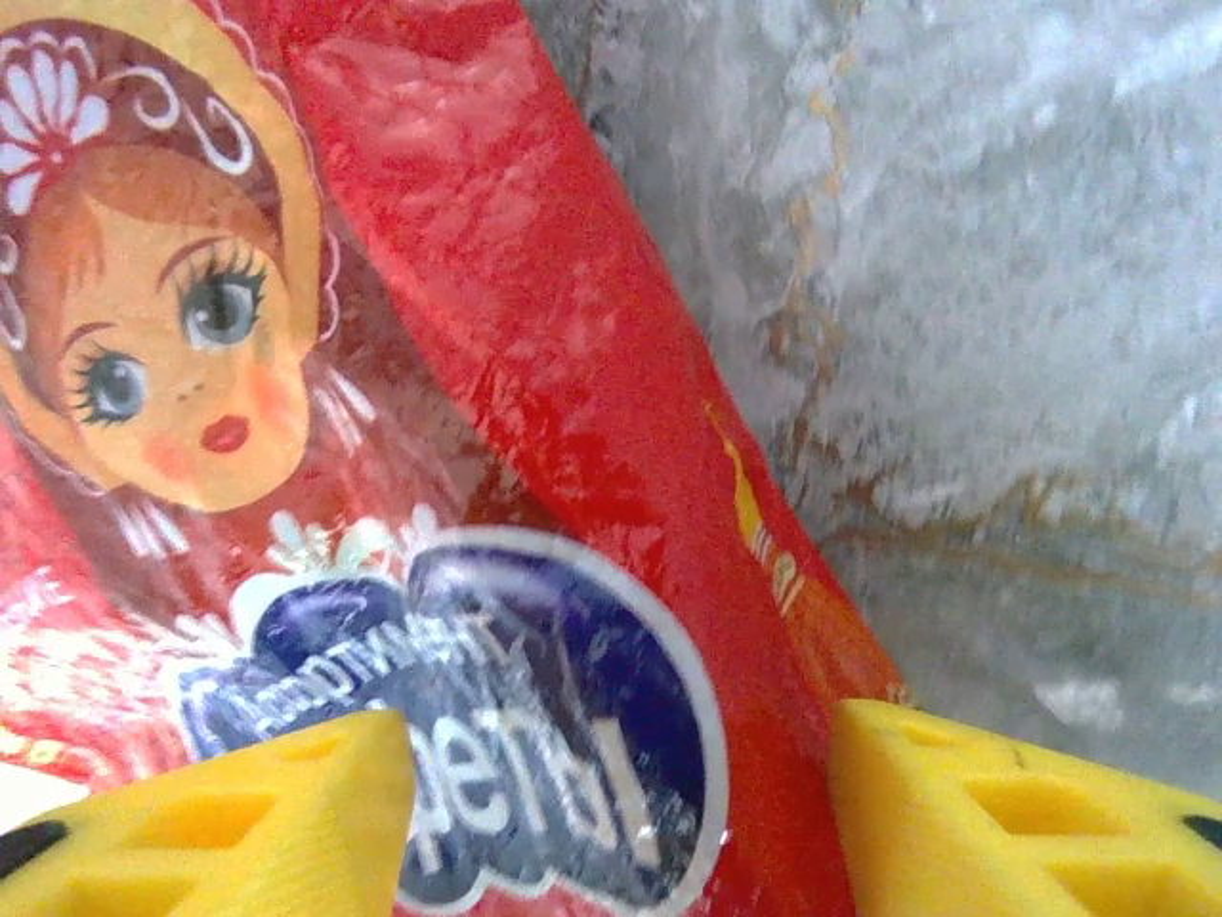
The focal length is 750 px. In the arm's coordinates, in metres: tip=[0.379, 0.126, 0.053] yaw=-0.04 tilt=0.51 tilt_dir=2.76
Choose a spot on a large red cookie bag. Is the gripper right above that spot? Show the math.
Large red cookie bag: at (231, 491)
Going straight down, the gripper lands at: (622, 741)
Error right in the image ≈ -0.051 m
Error up in the image ≈ 0.030 m
Image right, in the arm's axes = (cos(yaw), sin(yaw)) = (cos(-0.04), sin(-0.04)) = (0.999, -0.040)
Image up, in the arm's axes = (-sin(yaw), cos(yaw)) = (0.040, 0.999)
Move = error right * image right + error up * image up = -0.051 * (0.999, -0.040) + 0.030 * (0.040, 0.999) = (-0.050, 0.032) m
Goal = tip + move = (0.379, 0.126) + (-0.050, 0.032) = (0.329, 0.158) m
Length of the move = sqrt((-0.050)^2 + 0.032^2) = 0.059 m
Lined up (within 0.02 m)? 0.059 >= 0.02, so no
